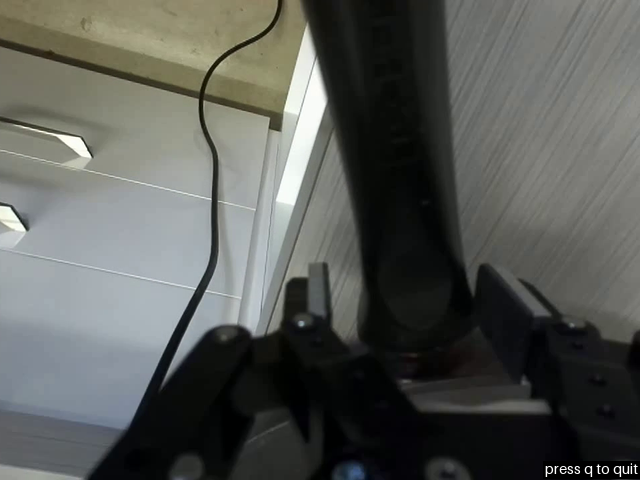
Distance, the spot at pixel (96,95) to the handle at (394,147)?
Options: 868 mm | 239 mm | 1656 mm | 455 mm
868 mm
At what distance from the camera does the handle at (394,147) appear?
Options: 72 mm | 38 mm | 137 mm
137 mm
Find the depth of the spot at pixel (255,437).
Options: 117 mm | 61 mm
117 mm
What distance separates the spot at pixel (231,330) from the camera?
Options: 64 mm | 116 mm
116 mm
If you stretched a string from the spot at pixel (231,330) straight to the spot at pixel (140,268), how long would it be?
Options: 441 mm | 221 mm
441 mm
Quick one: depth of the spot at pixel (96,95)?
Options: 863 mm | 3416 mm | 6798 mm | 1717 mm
863 mm
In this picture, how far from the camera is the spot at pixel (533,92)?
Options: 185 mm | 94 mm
185 mm
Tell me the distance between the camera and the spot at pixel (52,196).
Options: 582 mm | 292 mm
582 mm
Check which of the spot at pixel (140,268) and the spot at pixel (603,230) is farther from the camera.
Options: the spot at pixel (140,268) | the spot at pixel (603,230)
the spot at pixel (140,268)
